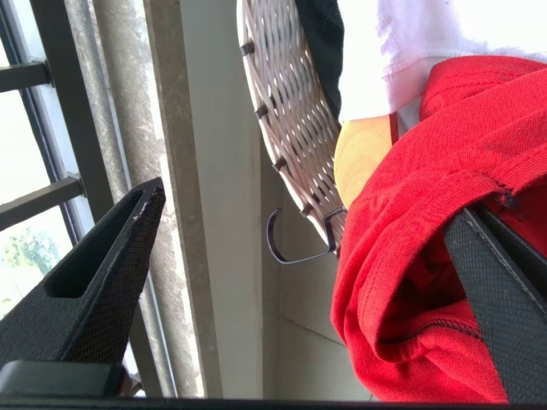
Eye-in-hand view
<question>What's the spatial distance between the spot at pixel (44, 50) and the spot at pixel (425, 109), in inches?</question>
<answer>13.3 in</answer>
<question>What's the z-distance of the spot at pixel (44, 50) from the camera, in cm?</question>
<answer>34.0 cm</answer>
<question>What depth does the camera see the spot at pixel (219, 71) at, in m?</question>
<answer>0.447 m</answer>
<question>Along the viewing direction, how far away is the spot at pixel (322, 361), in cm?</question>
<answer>87.5 cm</answer>
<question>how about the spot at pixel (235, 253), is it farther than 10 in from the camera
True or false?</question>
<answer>True</answer>
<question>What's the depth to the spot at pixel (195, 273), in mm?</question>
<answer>511 mm</answer>
